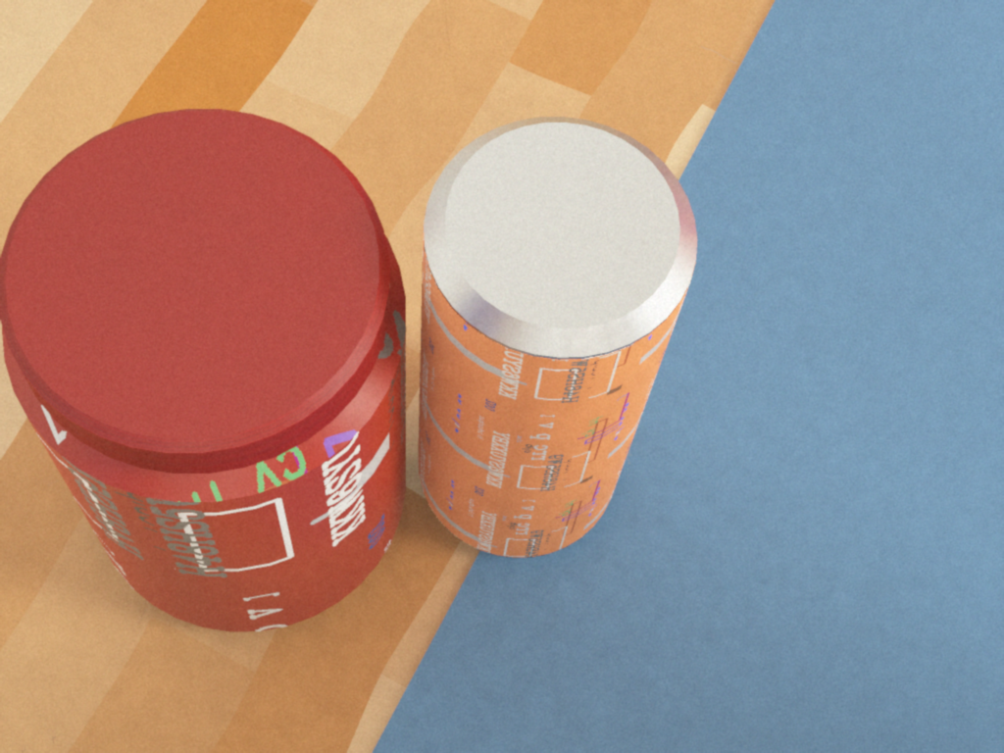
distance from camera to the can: 28.6 cm
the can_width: 5.2 cm
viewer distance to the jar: 29.0 cm
